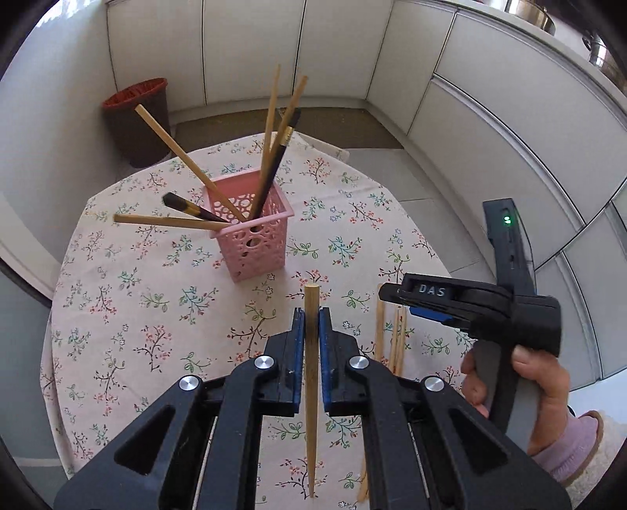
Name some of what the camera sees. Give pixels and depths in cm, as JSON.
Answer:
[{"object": "floral-clothed table", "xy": [129, 298], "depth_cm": 23.8}, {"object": "pink basket", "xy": [254, 239], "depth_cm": 22.6}]

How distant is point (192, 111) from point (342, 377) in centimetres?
118.3

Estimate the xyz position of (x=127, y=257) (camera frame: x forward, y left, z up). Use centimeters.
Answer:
(26.6, 26.1, -0.1)

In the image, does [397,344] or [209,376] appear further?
[397,344]

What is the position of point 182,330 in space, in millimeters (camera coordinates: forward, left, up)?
(235, 147, -82)

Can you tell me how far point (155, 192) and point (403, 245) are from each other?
0.398m

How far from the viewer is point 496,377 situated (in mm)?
111

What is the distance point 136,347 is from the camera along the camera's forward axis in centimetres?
21.1

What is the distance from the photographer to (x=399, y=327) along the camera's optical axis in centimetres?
27.3

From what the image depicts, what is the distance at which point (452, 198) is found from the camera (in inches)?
31.04

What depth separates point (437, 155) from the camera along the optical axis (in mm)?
773

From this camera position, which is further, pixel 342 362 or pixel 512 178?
pixel 512 178

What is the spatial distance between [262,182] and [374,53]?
1.122 m

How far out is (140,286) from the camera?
0.819 ft

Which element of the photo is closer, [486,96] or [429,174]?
[486,96]

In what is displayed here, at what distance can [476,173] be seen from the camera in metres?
0.628

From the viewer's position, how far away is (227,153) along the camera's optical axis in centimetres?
37.4

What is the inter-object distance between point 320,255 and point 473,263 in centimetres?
65.1
